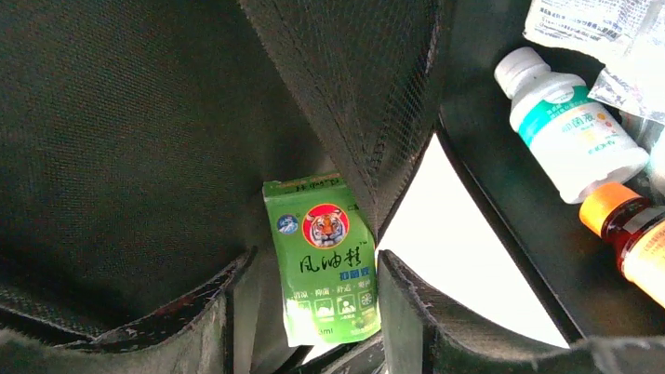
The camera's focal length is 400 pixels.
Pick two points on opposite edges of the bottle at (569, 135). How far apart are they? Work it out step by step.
Actual span ≈ 9.8 cm
Edge pixels: (502, 60), (610, 182)
Apparent span = √((610 − 502)² + (182 − 60)²) = 163 px
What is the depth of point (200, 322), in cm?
7.9
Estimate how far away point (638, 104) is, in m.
0.179
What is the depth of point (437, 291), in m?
0.100
